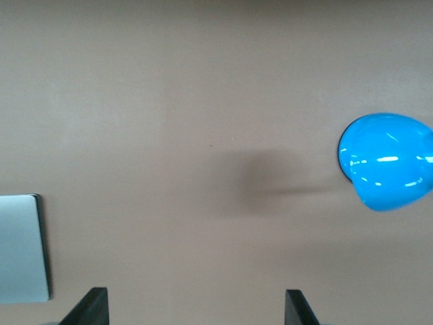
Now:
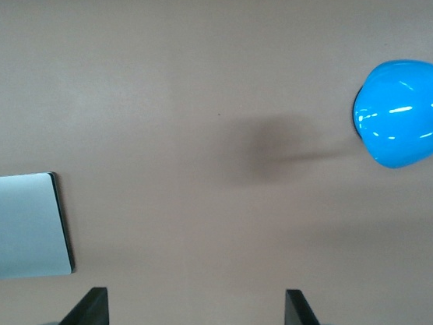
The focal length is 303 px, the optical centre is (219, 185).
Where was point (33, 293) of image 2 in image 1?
[3, 321]
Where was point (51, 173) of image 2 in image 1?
[36, 195]
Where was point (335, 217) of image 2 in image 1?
[319, 250]
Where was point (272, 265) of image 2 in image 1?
[257, 296]
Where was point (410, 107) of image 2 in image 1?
[397, 158]
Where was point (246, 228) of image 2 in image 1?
[232, 259]
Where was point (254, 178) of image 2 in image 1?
[242, 210]
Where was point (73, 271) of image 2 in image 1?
[50, 298]
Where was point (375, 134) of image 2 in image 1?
[364, 179]
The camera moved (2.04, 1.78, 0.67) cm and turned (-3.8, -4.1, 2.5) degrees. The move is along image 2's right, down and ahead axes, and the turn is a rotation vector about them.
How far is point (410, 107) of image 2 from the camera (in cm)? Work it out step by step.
Match in image 1: (397, 158)
Lens distortion: small
With the camera's turn undone = (397, 158) rotated by (3.8, 4.1, -2.5) degrees = (427, 127)
Parallax in y = 127 - 107 = 20 px
Pixels from centre = 127 - 185 = -58 px
Depth = (focal length * move down - pixels from centre * move ahead) / parallax = (303 * 1.78 - (-58) * 0.67) / 20 = (539.34 - (-38.86)) / 20 = 578.2 / 20 = 28.9 cm
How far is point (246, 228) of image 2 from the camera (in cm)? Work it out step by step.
Match in image 1: (232, 259)
Lens distortion: small
With the camera's turn undone = (232, 259) rotated by (3.8, 4.1, -2.5) degrees = (256, 237)
Parallax in x = 256 - 246 = 10 px
Pixels from centre = 256 - 219 = 37 px
Depth = (focal length * move right - pixels from centre * move ahead) / parallax = (303 * 2.04 - 37 * 0.67) / 10 = (618.12 - 24.79) / 10 = 593.33 / 10 = 59.3 cm
